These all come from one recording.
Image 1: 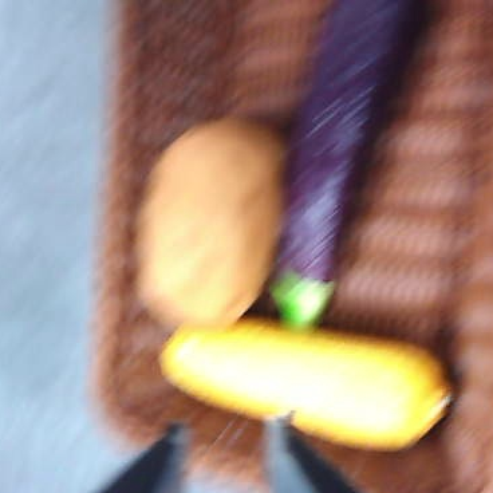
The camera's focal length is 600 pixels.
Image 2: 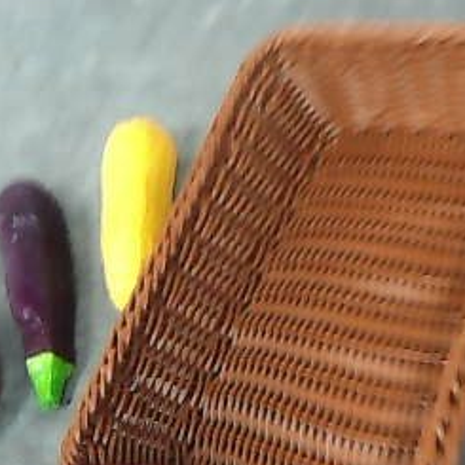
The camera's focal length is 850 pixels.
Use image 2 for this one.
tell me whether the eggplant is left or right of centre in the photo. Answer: Left
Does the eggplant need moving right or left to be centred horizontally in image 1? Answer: Left
